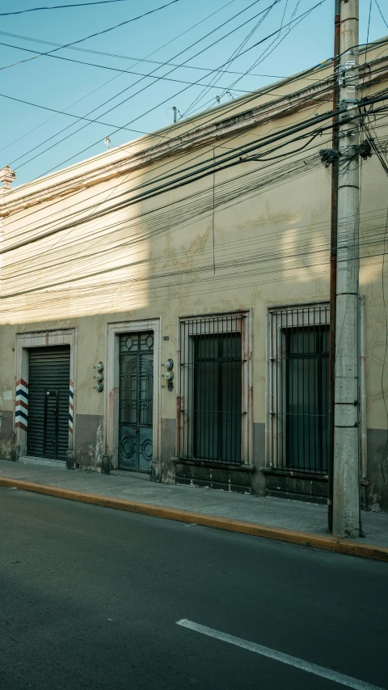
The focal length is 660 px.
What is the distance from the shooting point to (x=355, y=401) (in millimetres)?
8328

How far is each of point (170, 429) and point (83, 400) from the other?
316 cm

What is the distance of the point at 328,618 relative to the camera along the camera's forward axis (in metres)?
5.40

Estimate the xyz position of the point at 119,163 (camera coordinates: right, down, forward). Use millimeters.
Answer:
(-1706, -4132, 14984)

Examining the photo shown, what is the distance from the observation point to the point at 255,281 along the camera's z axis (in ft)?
39.4

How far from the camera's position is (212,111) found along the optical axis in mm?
13039

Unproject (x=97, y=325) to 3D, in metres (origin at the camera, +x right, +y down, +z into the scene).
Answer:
(-2.27, -0.46, 15.46)

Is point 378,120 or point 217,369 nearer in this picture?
point 378,120

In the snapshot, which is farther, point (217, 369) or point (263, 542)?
point (217, 369)

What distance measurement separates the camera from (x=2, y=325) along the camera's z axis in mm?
18781

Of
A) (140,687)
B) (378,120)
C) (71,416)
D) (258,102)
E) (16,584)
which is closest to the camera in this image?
(140,687)

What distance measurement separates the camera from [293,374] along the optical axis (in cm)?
1154

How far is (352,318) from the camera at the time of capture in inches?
331

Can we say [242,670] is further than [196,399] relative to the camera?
No

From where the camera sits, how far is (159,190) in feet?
46.4

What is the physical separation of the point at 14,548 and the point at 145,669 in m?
3.68

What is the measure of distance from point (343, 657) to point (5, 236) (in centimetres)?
1640

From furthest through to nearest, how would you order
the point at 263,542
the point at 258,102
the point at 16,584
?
the point at 258,102 > the point at 263,542 > the point at 16,584

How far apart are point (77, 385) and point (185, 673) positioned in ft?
39.9

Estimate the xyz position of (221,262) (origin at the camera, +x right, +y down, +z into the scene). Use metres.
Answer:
(0.54, -1.59, 12.66)

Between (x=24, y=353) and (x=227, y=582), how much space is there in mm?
12933

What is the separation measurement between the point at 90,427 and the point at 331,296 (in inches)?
333

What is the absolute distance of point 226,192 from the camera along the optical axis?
1265 cm
